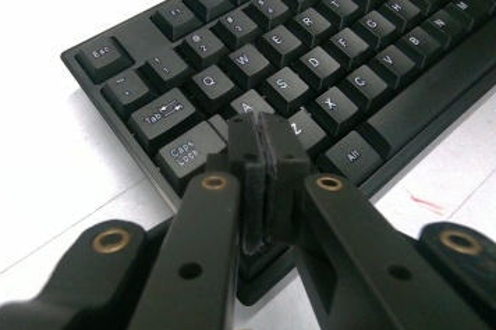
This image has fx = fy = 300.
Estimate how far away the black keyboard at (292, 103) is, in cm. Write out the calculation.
Real size ≈ 15.9 cm
Edge pixels: (94, 103), (471, 103)
Apparent size = 471 - 94 = 377 px
Depth = focal length · real size / apparent size = 300 · 15.9 / 377 = 12.7 cm
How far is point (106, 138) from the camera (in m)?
0.135
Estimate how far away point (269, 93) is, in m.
0.125
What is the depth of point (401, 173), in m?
0.127
